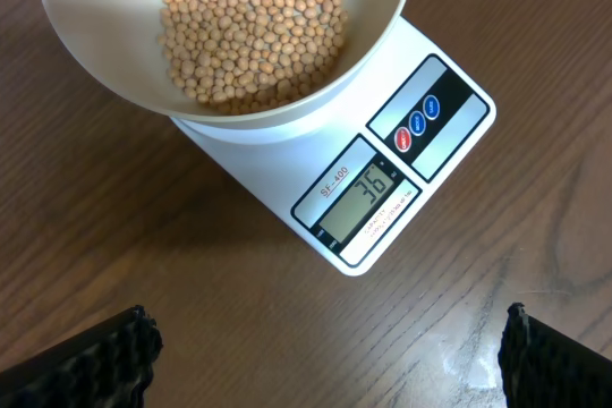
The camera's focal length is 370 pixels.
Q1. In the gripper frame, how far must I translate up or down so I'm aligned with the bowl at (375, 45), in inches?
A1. Up by 2.5 inches.

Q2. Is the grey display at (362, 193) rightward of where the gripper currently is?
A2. Yes.

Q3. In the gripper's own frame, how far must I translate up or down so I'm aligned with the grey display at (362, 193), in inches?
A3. Down by 1.0 inches.

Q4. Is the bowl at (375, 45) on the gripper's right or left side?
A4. Right.

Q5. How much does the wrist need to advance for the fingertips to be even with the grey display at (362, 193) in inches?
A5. 5.7 inches.

